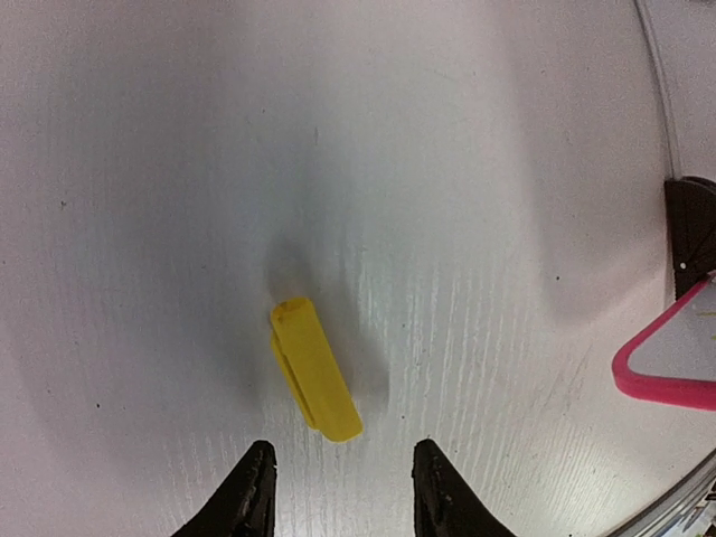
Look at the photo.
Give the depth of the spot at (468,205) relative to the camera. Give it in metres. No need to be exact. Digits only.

0.11

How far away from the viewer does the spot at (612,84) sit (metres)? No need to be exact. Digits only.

0.11

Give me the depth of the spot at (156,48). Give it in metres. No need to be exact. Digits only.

0.08

